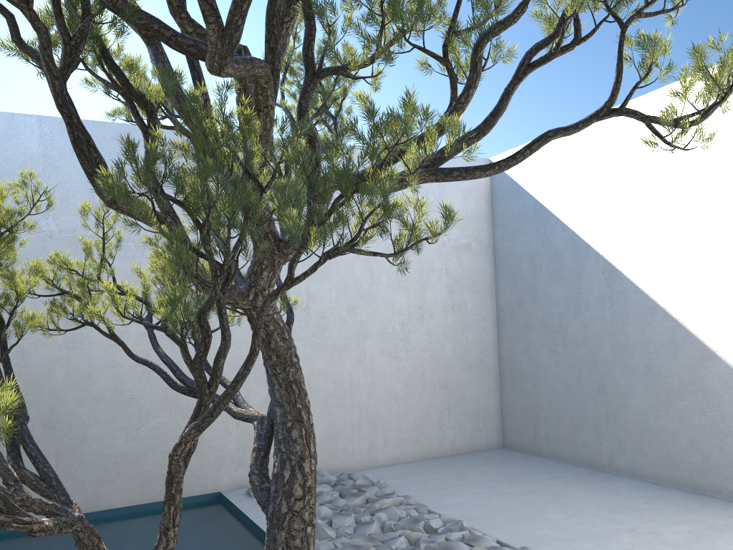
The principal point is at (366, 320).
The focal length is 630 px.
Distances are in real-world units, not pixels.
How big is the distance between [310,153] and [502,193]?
4.83 metres

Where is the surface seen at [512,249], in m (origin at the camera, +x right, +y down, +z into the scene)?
(1.33, -0.65, 5.80)

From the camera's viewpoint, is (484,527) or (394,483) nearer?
(484,527)

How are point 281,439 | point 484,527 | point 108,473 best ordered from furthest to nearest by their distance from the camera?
point 108,473 > point 484,527 > point 281,439

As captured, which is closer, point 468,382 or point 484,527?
point 484,527

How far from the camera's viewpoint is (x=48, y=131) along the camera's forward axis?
4.36 m

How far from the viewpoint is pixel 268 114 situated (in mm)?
1580

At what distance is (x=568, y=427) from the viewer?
5.25m

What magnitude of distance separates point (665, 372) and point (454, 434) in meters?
2.00

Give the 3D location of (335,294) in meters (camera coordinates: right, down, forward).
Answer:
(-0.26, -0.22, 5.29)

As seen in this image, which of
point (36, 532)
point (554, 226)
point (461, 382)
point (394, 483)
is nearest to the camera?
point (36, 532)

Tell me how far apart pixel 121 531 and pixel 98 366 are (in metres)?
1.14

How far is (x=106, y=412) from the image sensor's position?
14.7 ft

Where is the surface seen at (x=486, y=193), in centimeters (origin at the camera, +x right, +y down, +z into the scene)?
(114, -121, 602)

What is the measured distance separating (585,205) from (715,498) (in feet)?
7.55

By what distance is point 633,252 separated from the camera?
182 inches

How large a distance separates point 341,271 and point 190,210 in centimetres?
398

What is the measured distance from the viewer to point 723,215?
3.99 m

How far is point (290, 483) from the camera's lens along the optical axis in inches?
76.5

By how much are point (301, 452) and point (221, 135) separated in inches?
40.0

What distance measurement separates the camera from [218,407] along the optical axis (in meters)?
1.48

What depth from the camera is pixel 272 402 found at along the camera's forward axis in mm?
2065

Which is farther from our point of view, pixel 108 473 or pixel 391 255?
pixel 108 473
